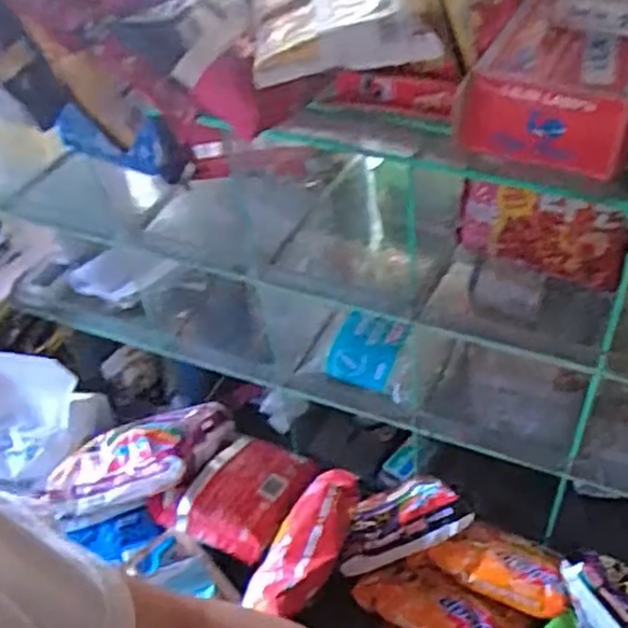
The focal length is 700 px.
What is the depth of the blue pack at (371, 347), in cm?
63.7
